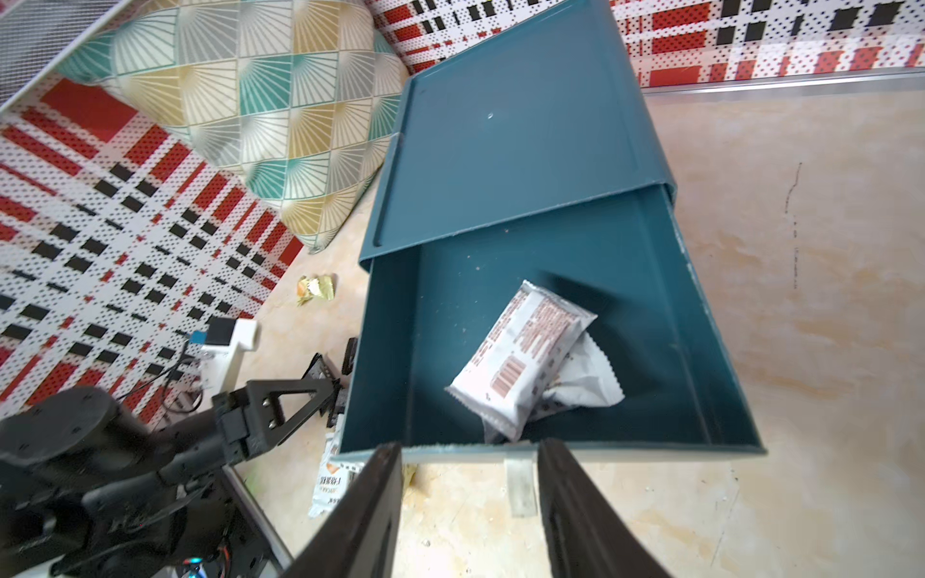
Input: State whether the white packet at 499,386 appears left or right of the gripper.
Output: Right
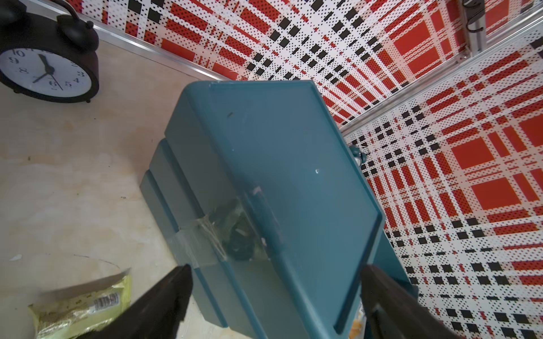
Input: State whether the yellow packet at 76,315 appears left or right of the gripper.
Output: Left
